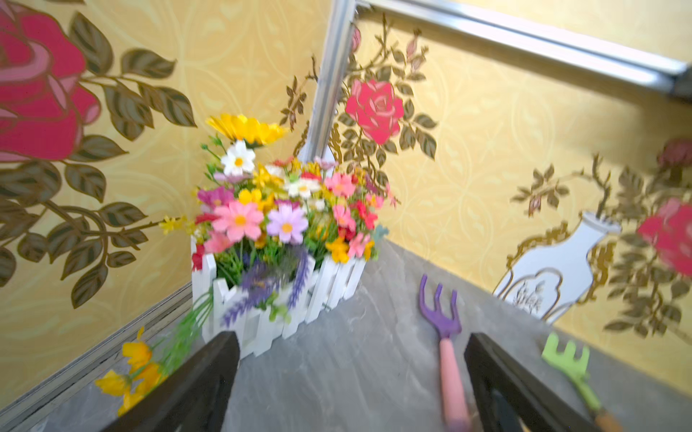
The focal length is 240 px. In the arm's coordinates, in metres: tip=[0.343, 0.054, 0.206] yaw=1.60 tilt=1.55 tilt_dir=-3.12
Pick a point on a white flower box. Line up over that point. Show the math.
White flower box: at (262, 325)
Where the gripper would land: below the image
Error right in the image ≈ -0.046 m
Error up in the image ≈ 0.106 m
Image right, in the arm's axes = (cos(yaw), sin(yaw)) = (cos(1.60), sin(1.60)) = (-0.029, 1.000)
Image up, in the arm's axes = (-sin(yaw), cos(yaw)) = (-1.000, -0.029)
Move = error right * image right + error up * image up = -0.046 * (-0.029, 1.000) + 0.106 * (-1.000, -0.029) = (-0.105, -0.049) m
New position = tip + move = (0.343, 0.054) + (-0.105, -0.049) = (0.238, 0.005) m
Distance to move = sqrt((-0.105)^2 + (-0.049)^2) = 0.116 m
Lined up to begin with (within 0.02 m)? 0.116 >= 0.02, so no
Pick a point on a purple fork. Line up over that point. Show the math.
Purple fork: at (440, 314)
Where the gripper would land: below the image
Error right in the image ≈ 0.218 m
Error up in the image ≈ 0.214 m
Image right, in the arm's axes = (cos(yaw), sin(yaw)) = (cos(1.60), sin(1.60)) = (-0.029, 1.000)
Image up, in the arm's axes = (-sin(yaw), cos(yaw)) = (-1.000, -0.029)
Move = error right * image right + error up * image up = 0.218 * (-0.029, 1.000) + 0.214 * (-1.000, -0.029) = (-0.220, 0.212) m
New position = tip + move = (0.343, 0.054) + (-0.220, 0.212) = (0.123, 0.266) m
Distance to move = sqrt((-0.220)^2 + 0.212^2) = 0.306 m
Lined up to begin with (within 0.02 m)? 0.306 >= 0.02, so no
